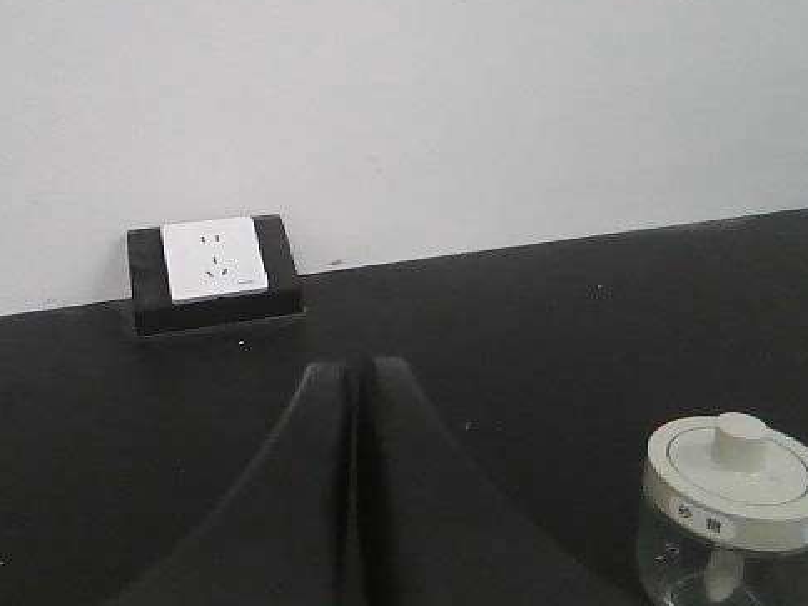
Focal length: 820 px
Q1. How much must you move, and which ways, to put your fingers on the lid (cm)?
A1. 17.4 cm to the right, 18.1 cm down, 20.0 cm forward

